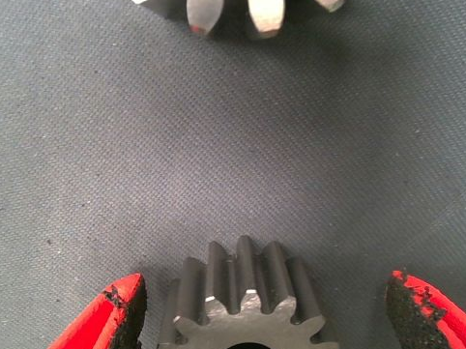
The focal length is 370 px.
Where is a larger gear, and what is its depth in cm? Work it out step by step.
Position in the image: (269, 331)
Endpoints: (162, 328), (333, 334)
Size in pixels = √((333 - 162)² + (334 - 328)²) = 171 px
True size ≈ 4.0 cm
Depth = focal length × true size / size in pixels = 370 × 4.0 / 171 = 8.7 cm
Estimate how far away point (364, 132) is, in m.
0.092
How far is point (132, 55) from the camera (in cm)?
8.4
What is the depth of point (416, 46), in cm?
8.5
